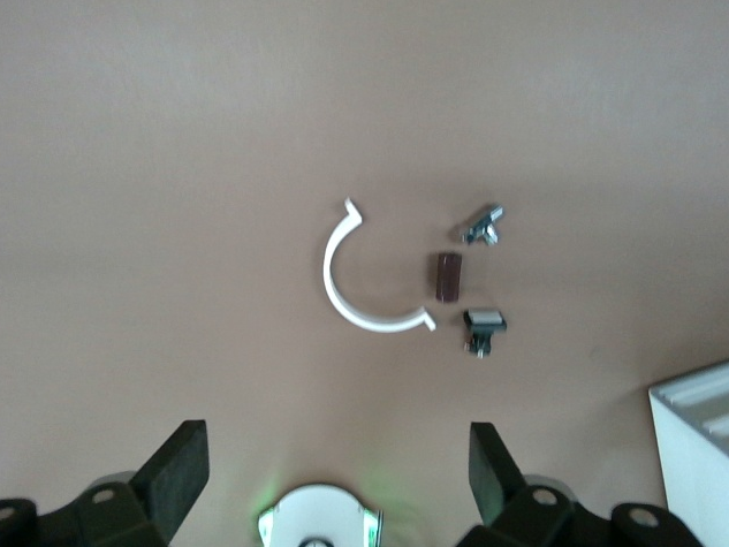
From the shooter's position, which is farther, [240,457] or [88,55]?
[240,457]

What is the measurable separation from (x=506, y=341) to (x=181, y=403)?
46.6cm

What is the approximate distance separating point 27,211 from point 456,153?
20.36 inches

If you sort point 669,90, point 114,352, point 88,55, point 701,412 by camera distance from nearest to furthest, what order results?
point 88,55
point 669,90
point 114,352
point 701,412

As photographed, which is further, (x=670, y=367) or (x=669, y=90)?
(x=670, y=367)

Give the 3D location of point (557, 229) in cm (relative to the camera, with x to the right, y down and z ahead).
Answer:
(24.9, -5.6, 57.2)

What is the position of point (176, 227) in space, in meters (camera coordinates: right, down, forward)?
(-0.230, -0.056, 0.546)

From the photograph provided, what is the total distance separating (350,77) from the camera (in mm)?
501

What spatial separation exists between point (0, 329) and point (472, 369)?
634 millimetres

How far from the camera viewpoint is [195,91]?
1.629ft

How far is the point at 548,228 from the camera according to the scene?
22.48 inches

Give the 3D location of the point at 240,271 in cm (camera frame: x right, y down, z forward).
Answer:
(-15.8, -0.3, 56.9)

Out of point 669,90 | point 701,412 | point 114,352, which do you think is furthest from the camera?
point 701,412

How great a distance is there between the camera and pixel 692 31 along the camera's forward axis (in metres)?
0.503

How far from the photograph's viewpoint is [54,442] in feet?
2.097

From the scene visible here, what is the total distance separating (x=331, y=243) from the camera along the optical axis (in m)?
0.549

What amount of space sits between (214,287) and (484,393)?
40.7 centimetres

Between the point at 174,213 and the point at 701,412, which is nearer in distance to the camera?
the point at 174,213

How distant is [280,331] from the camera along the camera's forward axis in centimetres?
59.9

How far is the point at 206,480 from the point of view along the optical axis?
155mm

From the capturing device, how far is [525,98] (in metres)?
0.517

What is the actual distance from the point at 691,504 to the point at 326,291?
2.016 feet

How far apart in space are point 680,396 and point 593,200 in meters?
0.326
